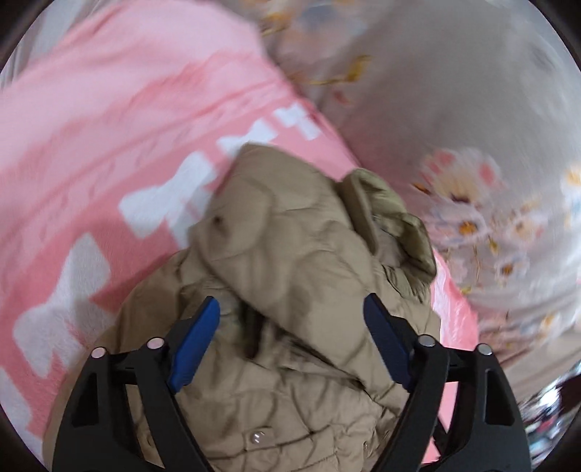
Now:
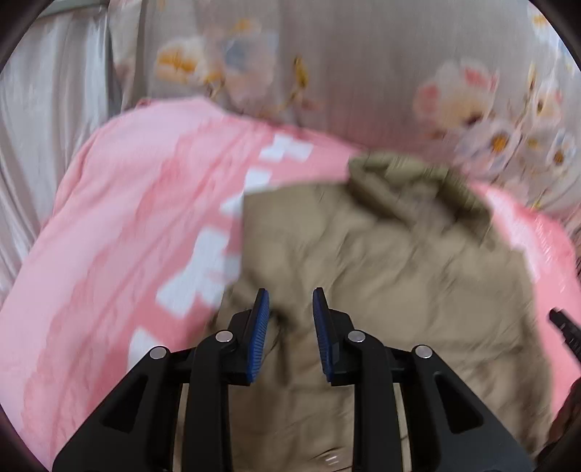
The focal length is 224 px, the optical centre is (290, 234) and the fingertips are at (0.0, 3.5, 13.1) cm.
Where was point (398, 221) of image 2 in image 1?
[364, 238]
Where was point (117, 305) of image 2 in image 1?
[70, 193]
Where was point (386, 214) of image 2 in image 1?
[357, 227]
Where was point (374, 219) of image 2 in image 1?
[348, 226]
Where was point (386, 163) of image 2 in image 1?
[380, 188]
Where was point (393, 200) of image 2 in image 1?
[371, 220]
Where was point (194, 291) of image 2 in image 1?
[163, 216]
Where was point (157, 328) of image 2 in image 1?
[108, 241]
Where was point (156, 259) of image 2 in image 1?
[133, 159]
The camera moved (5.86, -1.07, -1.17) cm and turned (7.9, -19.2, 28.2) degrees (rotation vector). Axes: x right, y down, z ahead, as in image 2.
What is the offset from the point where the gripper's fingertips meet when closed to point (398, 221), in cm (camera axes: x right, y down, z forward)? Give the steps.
Same point in image 1: (364, 238)
Lens distortion: too large to triangulate
Depth ≈ 26.6 cm
Right of the camera ≈ 14.0 cm
Down from the camera ≈ -1.8 cm
Offset = (right, down, depth) - fingertips = (14.0, -1.8, 26.6) - (0.0, 3.5, 13.1) = (14.0, -5.3, 13.5) cm
Would the fingertips close on that exact spot? no
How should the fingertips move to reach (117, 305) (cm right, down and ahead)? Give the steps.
Same point in image 1: (70, 193)
Lens distortion: too large to triangulate
Depth ≈ 17.9 cm
Right of the camera ≈ -18.7 cm
Down from the camera ≈ 7.7 cm
Offset = (right, down, depth) - fingertips = (-18.7, 7.7, 17.9) - (0.0, 3.5, 13.1) = (-18.7, 4.2, 4.8) cm
Would the fingertips close on that exact spot? no
